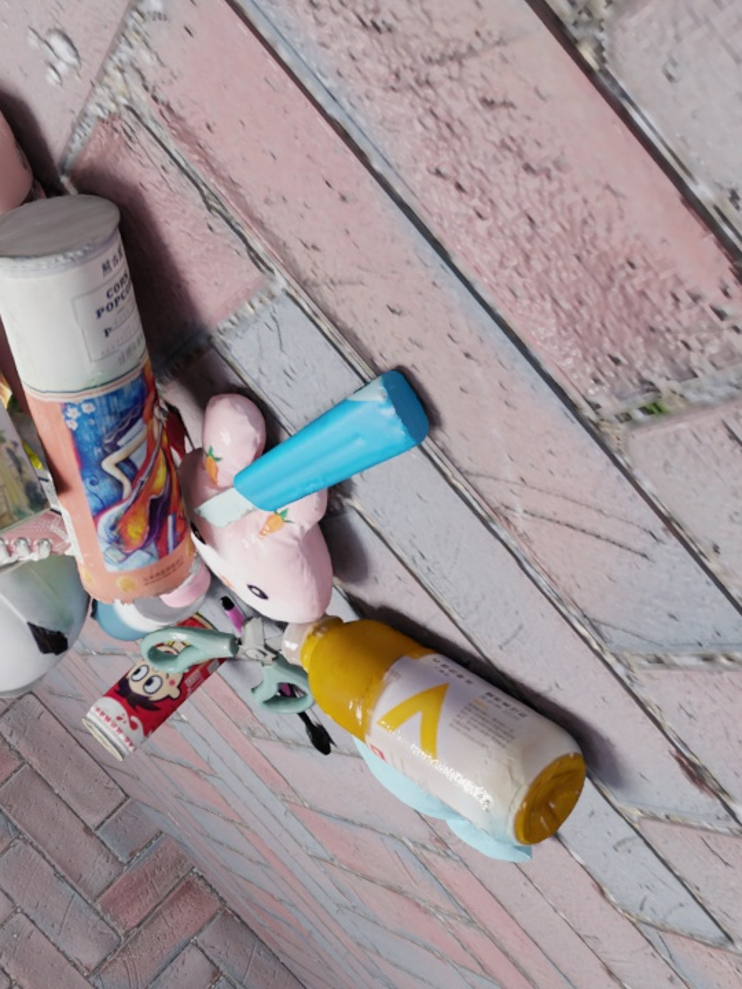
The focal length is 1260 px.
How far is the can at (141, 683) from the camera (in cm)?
108.4
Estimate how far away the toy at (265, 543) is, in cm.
70.7
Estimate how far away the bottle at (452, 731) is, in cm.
70.1
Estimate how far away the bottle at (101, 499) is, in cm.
85.6
